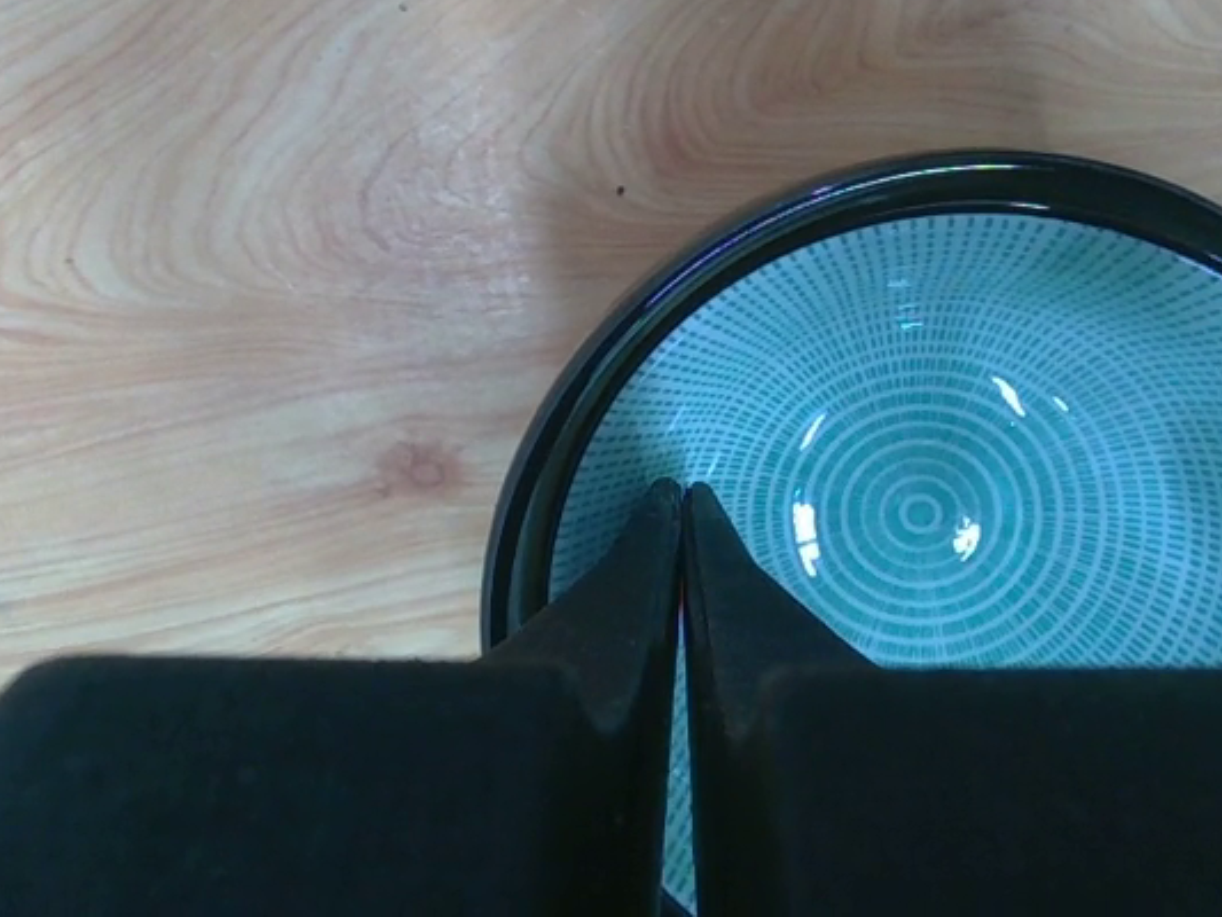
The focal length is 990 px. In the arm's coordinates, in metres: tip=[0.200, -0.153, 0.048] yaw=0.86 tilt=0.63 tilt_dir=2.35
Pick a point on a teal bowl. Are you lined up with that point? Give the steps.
Teal bowl: pixel (1012, 390)
Where the gripper would land if it went straight down: (668, 422)
Error right in the image: about 0.052 m
Error up in the image: about 0.016 m
Image right, in the arm's axes = (cos(yaw), sin(yaw)) = (cos(0.86), sin(0.86)) = (0.652, 0.758)
Image up, in the arm's axes = (-sin(yaw), cos(yaw)) = (-0.758, 0.652)
Move = error right * image right + error up * image up = 0.052 * (0.652, 0.758) + 0.016 * (-0.758, 0.652) = (0.022, 0.050) m
New position = tip + move = (0.200, -0.153) + (0.022, 0.050) = (0.222, -0.103) m
Distance to move = sqrt(0.022^2 + 0.050^2) = 0.055 m
Lined up (within 0.02 m)? 0.055 >= 0.02, so no
